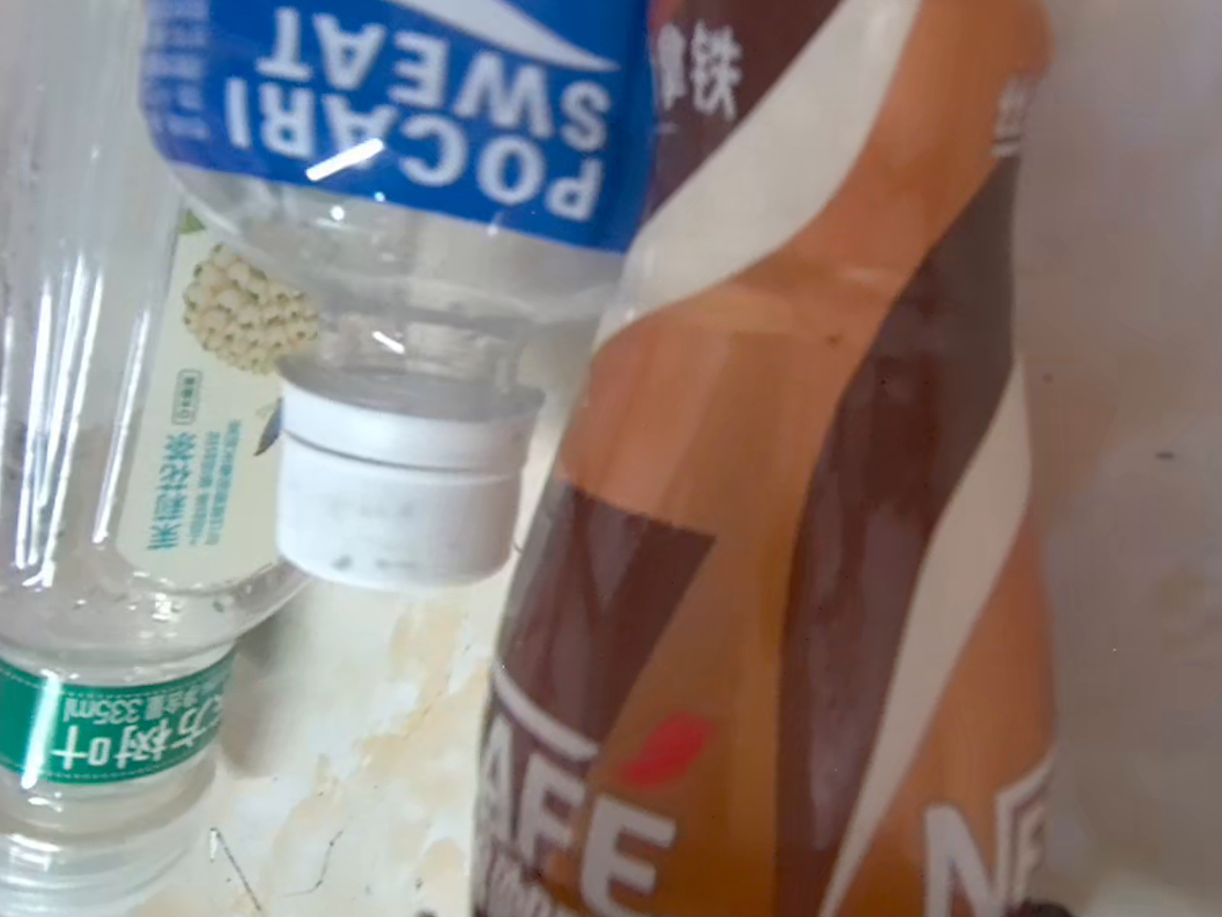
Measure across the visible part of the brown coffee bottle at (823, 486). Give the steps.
Actual span: about 4.2 cm
Opposite edges: (552, 469), (1029, 499)
Span in pixels = sqrt((1029 - 552)^2 + (499 - 469)^2) = 478 px
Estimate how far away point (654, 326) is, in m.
0.077
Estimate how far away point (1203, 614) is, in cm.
10.3
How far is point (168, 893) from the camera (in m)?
0.226
